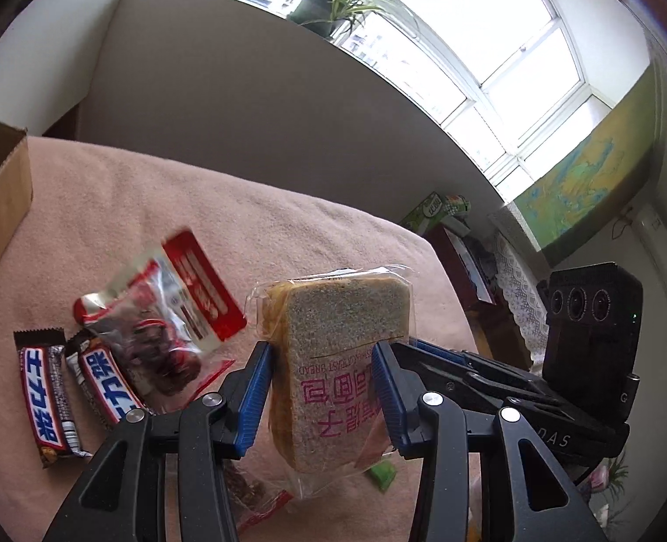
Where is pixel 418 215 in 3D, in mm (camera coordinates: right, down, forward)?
(313, -206, 947)

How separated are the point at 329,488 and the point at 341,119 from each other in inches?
28.54

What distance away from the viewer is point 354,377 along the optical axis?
11.9 centimetres

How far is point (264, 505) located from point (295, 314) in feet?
0.388

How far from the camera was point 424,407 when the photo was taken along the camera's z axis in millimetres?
73

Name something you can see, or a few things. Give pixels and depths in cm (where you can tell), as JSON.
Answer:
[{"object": "red-and-clear snack bag", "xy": [163, 325]}, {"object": "bread", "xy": [343, 351], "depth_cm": 11.7}]

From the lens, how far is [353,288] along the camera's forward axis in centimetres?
12.4

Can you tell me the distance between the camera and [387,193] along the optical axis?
2.853ft

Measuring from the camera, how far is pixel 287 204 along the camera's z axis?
28.6cm

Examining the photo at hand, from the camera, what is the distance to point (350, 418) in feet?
0.387

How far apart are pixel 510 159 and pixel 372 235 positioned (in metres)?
2.137

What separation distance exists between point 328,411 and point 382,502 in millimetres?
135

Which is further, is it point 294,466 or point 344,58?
point 344,58

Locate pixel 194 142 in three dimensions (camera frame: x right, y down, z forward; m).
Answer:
(-0.347, -0.328, 0.561)

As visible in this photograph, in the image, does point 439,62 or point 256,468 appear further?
point 439,62

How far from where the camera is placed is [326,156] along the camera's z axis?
2.317 feet

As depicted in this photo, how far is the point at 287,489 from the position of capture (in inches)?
4.78

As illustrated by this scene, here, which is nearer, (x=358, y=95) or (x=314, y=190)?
(x=358, y=95)
